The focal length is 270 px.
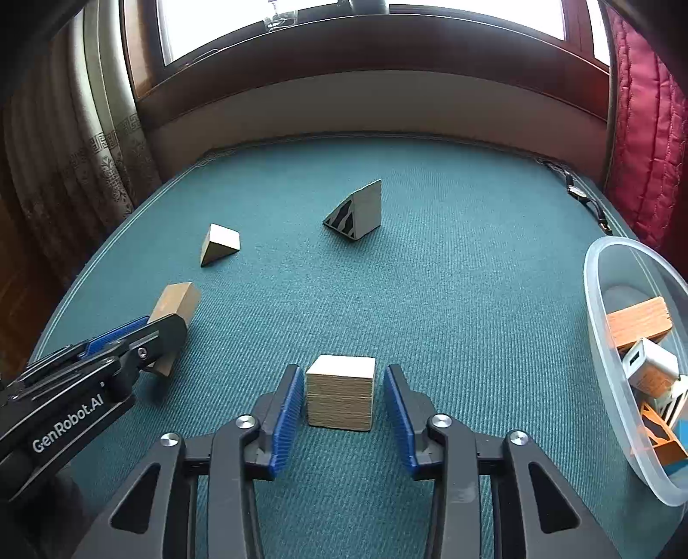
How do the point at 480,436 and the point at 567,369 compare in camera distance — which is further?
the point at 567,369

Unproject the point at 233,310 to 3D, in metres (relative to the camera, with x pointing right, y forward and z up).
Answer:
(-0.076, 0.169, -0.006)

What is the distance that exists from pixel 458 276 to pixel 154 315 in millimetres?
201

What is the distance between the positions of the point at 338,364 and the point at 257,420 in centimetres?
5.2

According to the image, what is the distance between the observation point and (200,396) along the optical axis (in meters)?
0.130

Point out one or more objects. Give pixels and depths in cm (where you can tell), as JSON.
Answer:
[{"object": "cube", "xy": [341, 392], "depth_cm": 11.1}, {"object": "clear bowl", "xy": [598, 327]}]

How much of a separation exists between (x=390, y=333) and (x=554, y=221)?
0.728 ft

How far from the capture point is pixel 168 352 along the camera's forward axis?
11.9 cm

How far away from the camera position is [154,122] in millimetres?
417

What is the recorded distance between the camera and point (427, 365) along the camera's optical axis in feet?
0.428

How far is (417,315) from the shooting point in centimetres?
15.1

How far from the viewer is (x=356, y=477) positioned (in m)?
0.099

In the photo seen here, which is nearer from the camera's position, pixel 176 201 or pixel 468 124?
pixel 176 201

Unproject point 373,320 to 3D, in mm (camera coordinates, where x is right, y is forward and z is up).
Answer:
(16, 152, -10)

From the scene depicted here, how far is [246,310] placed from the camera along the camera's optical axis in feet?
0.550

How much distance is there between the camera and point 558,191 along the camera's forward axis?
0.243 m

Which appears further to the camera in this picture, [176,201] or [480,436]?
[176,201]

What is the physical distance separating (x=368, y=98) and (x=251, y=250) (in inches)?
14.28
